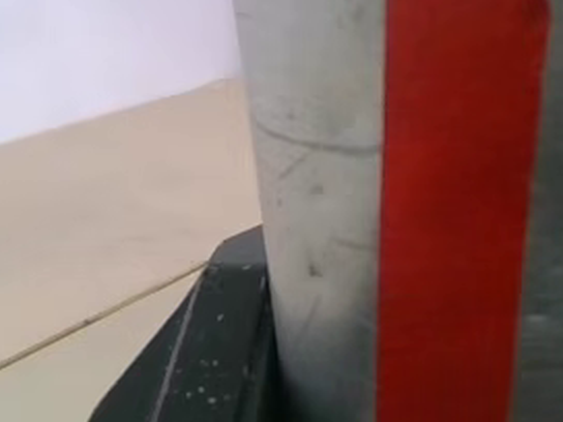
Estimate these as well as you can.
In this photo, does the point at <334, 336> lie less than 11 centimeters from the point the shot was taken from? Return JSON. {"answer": true}
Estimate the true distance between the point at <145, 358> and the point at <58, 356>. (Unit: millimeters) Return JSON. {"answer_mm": 267}
